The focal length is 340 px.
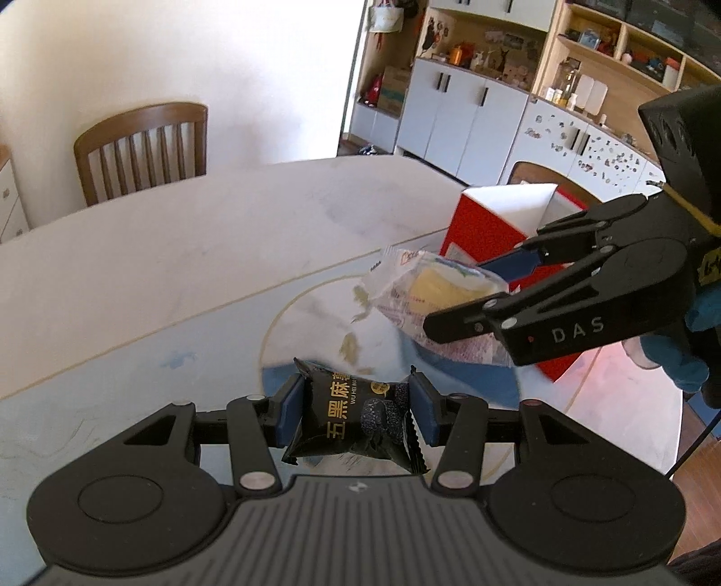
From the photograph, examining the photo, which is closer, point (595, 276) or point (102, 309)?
point (595, 276)

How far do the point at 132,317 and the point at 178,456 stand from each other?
0.283 metres

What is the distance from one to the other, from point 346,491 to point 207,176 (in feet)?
1.866

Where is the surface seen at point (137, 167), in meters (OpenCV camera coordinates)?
(-0.704, -0.422, 0.854)

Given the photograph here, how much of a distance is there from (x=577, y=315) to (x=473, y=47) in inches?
114.09

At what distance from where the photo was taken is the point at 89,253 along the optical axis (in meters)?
0.328

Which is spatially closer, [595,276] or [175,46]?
[595,276]

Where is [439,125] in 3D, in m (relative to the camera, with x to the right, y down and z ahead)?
(0.615, -1.316, 2.252)

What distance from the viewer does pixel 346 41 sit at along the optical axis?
1.047 metres

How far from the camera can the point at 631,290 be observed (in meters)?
0.086

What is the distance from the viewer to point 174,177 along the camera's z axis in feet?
3.212

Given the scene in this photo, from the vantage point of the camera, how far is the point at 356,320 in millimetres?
333

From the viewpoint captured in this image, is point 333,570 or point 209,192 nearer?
point 333,570

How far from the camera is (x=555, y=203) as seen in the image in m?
0.498

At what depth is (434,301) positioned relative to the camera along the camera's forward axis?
17.9cm

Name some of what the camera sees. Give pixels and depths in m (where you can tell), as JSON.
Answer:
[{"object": "clear blueberry pastry packet", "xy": [419, 289]}, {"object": "red box", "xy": [487, 230], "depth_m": 0.338}, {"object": "wooden chair", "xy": [142, 151], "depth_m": 0.851}, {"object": "black snack packet", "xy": [354, 419], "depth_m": 0.135}, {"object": "table", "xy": [180, 253], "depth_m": 0.359}]

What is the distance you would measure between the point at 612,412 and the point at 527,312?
30.9 cm

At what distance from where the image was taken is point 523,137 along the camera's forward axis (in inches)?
70.26
